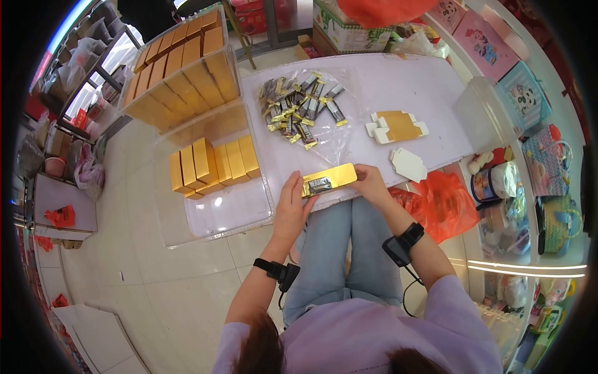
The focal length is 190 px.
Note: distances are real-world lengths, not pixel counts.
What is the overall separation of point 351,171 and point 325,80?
31.6 centimetres

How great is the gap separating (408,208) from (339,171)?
0.581 metres

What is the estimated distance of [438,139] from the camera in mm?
505

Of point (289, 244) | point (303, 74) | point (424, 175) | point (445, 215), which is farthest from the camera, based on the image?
point (445, 215)

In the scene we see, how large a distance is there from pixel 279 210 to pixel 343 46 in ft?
2.964

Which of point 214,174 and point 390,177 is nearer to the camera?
point 214,174

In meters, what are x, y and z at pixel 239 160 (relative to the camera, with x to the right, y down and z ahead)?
(-0.153, -0.066, 0.428)

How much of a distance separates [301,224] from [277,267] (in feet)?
0.349

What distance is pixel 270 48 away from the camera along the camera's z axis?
3.848ft

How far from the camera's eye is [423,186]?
36.85 inches

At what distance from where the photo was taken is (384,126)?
1.575 ft

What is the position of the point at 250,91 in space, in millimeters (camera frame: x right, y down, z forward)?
(-166, -297, 516)

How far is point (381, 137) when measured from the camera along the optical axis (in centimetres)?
47.0

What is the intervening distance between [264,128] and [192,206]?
289mm

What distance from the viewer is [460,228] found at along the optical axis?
770 mm

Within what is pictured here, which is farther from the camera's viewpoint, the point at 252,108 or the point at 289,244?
the point at 252,108

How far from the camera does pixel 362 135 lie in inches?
19.42

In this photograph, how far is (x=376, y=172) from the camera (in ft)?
1.342

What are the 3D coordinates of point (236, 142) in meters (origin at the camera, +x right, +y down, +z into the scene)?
(-0.168, -0.112, 0.440)

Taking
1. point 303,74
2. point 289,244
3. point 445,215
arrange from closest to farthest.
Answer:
point 289,244 < point 303,74 < point 445,215

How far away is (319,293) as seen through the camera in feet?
1.542

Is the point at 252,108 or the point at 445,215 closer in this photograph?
the point at 252,108

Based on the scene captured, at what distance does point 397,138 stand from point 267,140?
0.358 m
